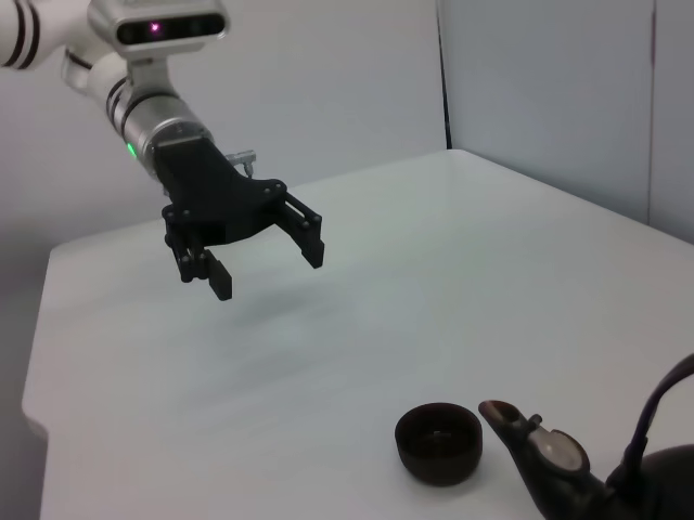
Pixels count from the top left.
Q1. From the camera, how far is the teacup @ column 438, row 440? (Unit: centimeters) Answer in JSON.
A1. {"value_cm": 39.9}

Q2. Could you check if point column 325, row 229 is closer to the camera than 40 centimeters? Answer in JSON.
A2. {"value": false}

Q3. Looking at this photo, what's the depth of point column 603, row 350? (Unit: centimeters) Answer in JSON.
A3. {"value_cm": 48.5}

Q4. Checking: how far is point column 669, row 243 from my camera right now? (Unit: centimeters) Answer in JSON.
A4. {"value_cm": 61.8}

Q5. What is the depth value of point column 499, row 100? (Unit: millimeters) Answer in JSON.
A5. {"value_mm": 852}

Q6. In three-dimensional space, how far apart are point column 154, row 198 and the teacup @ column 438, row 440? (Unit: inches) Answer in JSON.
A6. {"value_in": 23.5}

